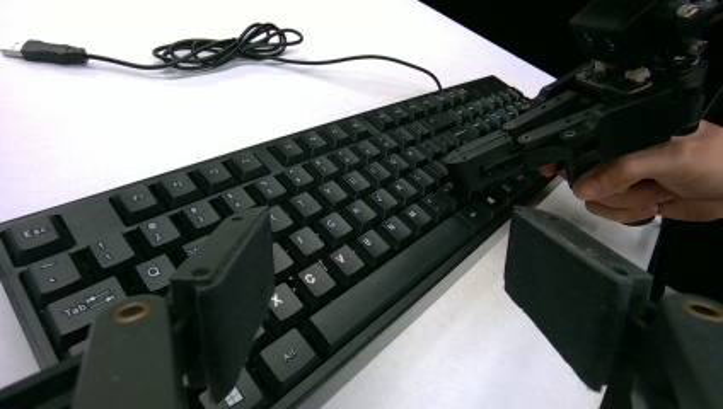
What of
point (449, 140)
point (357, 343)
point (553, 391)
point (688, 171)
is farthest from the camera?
point (449, 140)

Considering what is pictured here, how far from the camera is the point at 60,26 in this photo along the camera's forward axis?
11.32 inches

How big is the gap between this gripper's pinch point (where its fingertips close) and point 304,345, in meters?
0.066

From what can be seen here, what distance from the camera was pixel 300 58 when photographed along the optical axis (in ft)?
1.162

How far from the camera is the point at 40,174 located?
0.618 feet

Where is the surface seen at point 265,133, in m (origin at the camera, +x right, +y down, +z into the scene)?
(-0.068, -0.050, 0.261)

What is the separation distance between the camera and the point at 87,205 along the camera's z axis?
162 millimetres

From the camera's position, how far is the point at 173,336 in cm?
5.8

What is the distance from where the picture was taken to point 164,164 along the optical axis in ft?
0.710

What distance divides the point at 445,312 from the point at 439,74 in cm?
30.2

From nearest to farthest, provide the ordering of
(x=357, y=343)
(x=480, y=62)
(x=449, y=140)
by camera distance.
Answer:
(x=357, y=343)
(x=449, y=140)
(x=480, y=62)

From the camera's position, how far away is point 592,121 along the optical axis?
194 mm

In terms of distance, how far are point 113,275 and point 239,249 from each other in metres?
0.101

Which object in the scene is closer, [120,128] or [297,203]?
[297,203]

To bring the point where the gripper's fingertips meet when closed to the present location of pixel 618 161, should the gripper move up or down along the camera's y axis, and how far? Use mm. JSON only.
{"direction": "up", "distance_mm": 32}

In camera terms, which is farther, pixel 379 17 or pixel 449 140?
pixel 379 17

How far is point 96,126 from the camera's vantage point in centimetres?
22.2

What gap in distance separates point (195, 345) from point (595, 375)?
75mm

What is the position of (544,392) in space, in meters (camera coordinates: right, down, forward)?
(0.090, 0.092, 0.180)

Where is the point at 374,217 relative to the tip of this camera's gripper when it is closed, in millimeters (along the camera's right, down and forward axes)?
(-3, -1, 88)

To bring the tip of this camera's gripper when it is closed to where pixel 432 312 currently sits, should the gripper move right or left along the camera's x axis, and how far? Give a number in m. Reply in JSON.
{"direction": "right", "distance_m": 0.028}

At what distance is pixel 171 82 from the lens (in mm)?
273

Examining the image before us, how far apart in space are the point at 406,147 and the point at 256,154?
0.106m

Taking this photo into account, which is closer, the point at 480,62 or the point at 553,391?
the point at 553,391

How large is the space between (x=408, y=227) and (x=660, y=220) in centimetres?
26.6

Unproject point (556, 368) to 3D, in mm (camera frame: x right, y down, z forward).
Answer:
(101, 85, 190)
